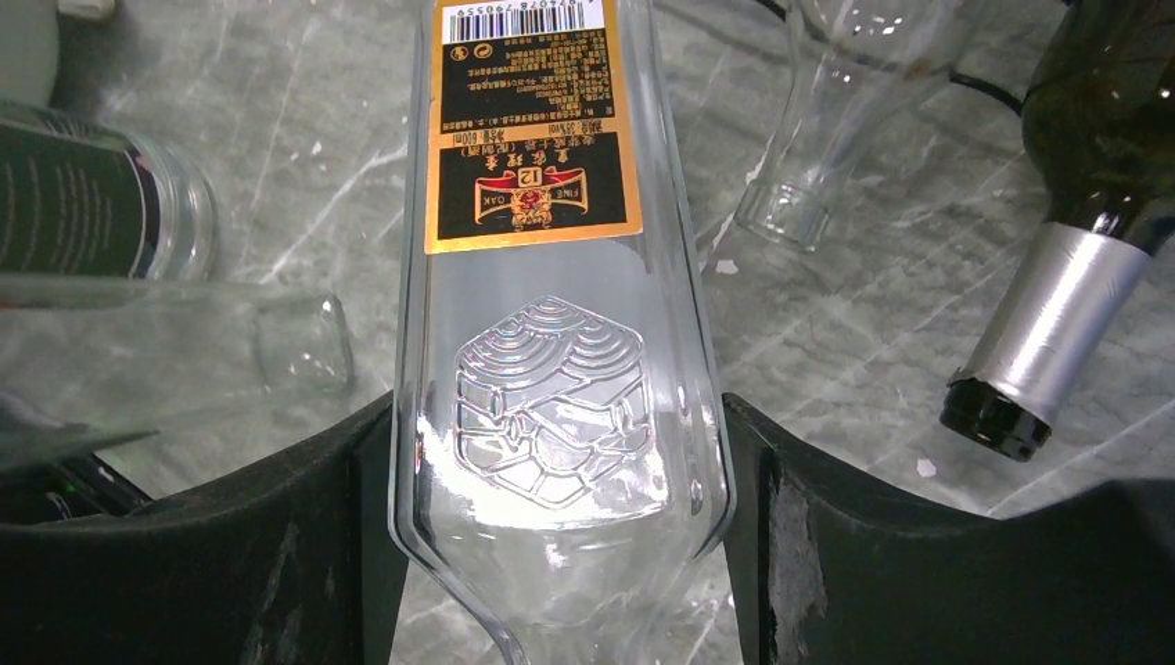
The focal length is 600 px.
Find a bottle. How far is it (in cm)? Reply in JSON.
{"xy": [560, 491], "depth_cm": 10.7}
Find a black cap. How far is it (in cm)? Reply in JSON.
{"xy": [981, 414], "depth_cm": 18.2}
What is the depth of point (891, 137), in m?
0.236
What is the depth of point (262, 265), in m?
0.302
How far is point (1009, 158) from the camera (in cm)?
22.7
